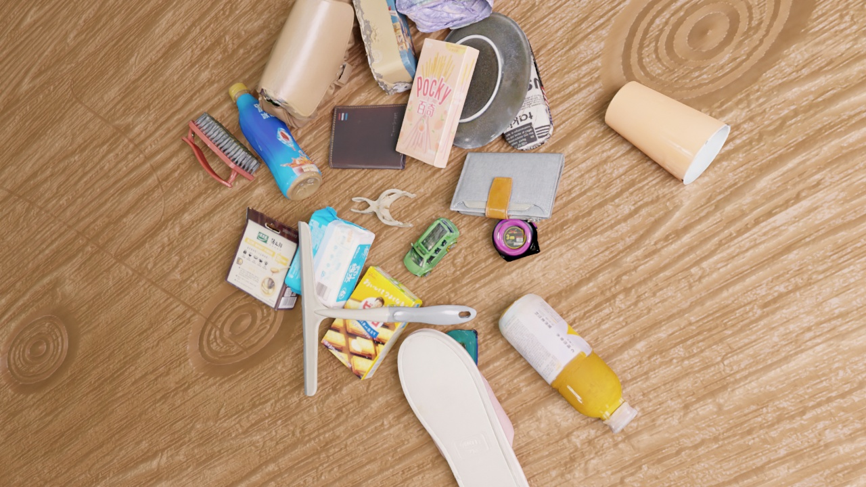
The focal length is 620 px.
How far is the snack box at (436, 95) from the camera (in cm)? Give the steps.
Endpoints: (452, 42), (418, 160)
Actual size: about 16.3 cm
Size in pixels = sqrt((452 - 418)^2 + (160 - 42)^2) = 123 px
Distance = focal length * actual size / size in pixels = 620 * 16.3 / 123 = 82.2 cm
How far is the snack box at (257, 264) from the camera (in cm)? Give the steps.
Endpoints: (280, 222), (257, 299)
Actual size: about 12.4 cm
Size in pixels = sqrt((280 - 257)^2 + (299 - 222)^2) = 80 px
Distance = focal length * actual size / size in pixels = 620 * 12.4 / 80 = 96.1 cm
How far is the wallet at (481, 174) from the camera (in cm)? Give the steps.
Endpoints: (458, 179), (557, 188)
Actual size: about 12.7 cm
Size in pixels = sqrt((557 - 458)^2 + (188 - 179)^2) = 99 px
Distance = focal length * actual size / size in pixels = 620 * 12.7 / 99 = 79.5 cm
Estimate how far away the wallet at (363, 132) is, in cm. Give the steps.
Endpoints: (329, 156), (405, 156)
Actual size: about 11.3 cm
Size in pixels = 405 - 329 = 76 px
Distance = focal length * actual size / size in pixels = 620 * 11.3 / 76 = 92.2 cm
